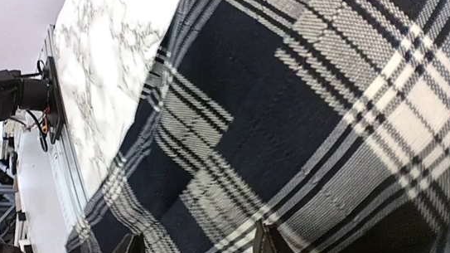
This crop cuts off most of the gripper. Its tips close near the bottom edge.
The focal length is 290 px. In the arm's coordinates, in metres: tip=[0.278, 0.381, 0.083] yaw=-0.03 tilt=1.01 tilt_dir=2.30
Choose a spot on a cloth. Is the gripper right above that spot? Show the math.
Cloth: at (298, 109)
Spot straight below the gripper: (252, 227)
Gap right in the image ≈ 0.027 m
Gap up in the image ≈ 0.050 m
Image right, in the arm's axes = (cos(yaw), sin(yaw)) = (cos(-0.03), sin(-0.03)) = (1.000, -0.030)
Image up, in the arm's axes = (-sin(yaw), cos(yaw)) = (0.030, 1.000)
Move = gap right × image right + gap up × image up = 0.027 × (1.000, -0.030) + 0.050 × (0.030, 1.000) = (0.029, 0.049) m
Target = tip + move = (0.278, 0.381) + (0.029, 0.049) = (0.307, 0.430) m
Distance to move = √(0.029² + 0.049²) = 0.057 m
Lined up (within 0.02 m)? 0.057 ≥ 0.02, so no
